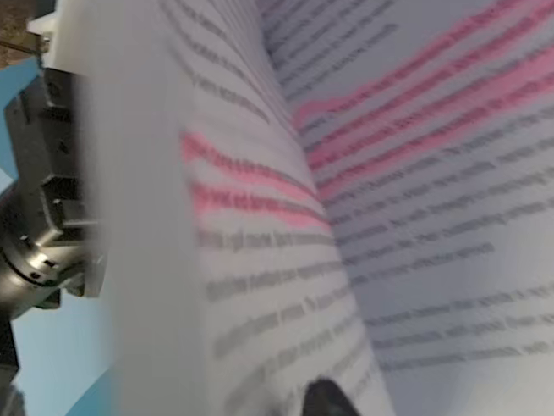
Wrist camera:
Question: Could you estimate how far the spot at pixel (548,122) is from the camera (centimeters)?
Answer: About 14.9 centimeters.

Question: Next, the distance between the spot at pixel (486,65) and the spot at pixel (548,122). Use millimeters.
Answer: About 18 millimeters.

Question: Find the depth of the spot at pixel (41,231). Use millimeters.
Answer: About 223 millimeters.

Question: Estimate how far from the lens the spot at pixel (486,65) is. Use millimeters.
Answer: About 154 millimeters.

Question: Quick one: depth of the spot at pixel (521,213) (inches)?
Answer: About 6.7 inches.

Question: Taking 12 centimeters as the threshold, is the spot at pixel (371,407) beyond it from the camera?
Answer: Yes.

